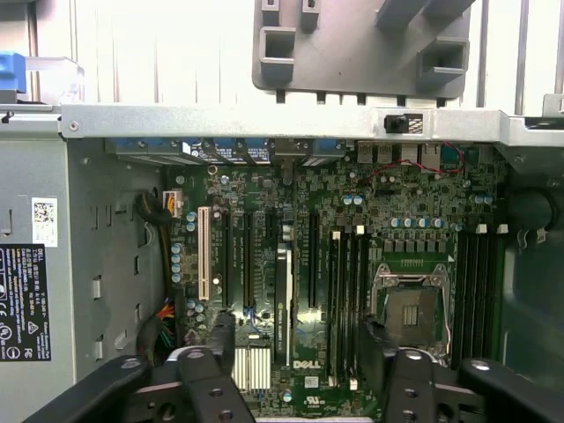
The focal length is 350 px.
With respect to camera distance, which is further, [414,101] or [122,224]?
[414,101]

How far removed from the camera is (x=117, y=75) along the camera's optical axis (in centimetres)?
34.1

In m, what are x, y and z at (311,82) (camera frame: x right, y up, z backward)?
(0.029, 0.129, -0.334)

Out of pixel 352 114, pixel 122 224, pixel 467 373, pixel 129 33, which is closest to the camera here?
pixel 467 373

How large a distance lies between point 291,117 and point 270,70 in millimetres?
157

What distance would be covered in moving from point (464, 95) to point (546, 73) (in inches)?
3.34

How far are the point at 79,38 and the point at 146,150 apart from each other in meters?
0.22

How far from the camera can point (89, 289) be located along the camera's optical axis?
7.95 inches

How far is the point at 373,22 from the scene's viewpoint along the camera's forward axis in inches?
13.00

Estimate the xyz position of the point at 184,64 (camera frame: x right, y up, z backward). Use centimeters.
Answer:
(-9.5, 14.8, -33.9)

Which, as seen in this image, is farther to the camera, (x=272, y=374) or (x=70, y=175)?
(x=272, y=374)

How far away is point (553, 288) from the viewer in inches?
10.84

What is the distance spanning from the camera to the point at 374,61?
1.097 feet

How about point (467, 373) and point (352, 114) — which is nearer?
point (467, 373)

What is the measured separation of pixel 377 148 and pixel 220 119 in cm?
17.9

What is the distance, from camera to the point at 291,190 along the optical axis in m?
0.33

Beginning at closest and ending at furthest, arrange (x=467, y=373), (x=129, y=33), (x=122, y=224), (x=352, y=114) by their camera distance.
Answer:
(x=467, y=373)
(x=352, y=114)
(x=122, y=224)
(x=129, y=33)

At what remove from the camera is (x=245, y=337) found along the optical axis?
335mm

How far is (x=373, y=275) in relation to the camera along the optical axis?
334 mm

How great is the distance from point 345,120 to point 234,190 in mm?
171

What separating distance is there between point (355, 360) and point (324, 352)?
31mm

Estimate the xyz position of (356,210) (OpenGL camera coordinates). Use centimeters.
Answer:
(7.1, 0.5, -32.9)

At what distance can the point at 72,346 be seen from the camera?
18.7 centimetres
